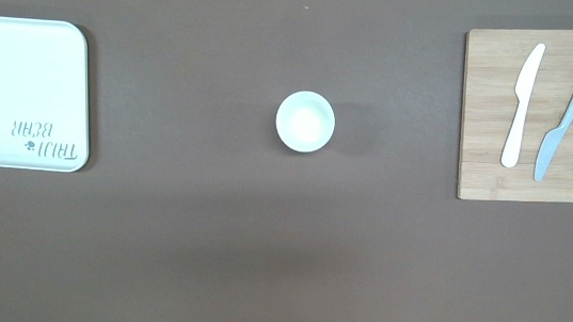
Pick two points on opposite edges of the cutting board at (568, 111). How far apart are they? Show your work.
True size ≈ 23.6 cm
Opposite edges: (567, 200), (569, 30)
Size in the image = √((569 − 567)² + (200 − 30)²) = 170 px
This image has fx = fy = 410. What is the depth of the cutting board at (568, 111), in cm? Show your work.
Depth = focal length × true size ÷ size in the image = 410 × 23.6 ÷ 170 = 56.9 cm
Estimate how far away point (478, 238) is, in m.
0.622
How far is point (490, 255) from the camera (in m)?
0.625
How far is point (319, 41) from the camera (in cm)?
59.4
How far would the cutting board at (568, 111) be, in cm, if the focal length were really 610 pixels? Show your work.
Depth = focal length × true size ÷ size in the image = 610 × 23.6 ÷ 170 = 84.7 cm
